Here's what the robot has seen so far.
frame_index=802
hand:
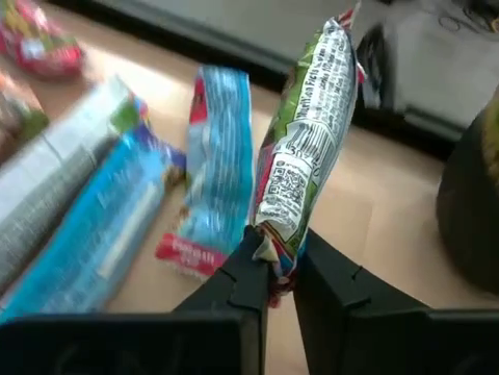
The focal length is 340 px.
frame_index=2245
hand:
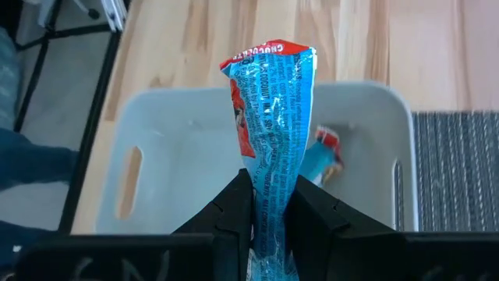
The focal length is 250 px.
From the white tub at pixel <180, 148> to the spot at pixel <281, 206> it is 18.5 cm.
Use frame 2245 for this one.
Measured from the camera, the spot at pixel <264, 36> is 26.6 cm away.
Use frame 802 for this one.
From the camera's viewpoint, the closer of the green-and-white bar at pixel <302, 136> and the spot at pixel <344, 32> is the green-and-white bar at pixel <302, 136>.
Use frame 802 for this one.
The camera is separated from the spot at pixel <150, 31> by 22.6 cm.
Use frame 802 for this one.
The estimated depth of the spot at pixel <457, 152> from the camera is 15.6 cm.
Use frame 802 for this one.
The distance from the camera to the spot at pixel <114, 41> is 22.2 cm.
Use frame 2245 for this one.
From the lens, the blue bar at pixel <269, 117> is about 8.2 cm away.
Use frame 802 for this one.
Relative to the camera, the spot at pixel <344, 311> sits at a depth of 6.1 cm.
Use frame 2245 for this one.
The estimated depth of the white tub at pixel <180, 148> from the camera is 25.2 cm.
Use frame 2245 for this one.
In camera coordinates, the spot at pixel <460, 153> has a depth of 18.7 cm.
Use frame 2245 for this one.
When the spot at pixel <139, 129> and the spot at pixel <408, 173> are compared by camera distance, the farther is the spot at pixel <139, 129>.
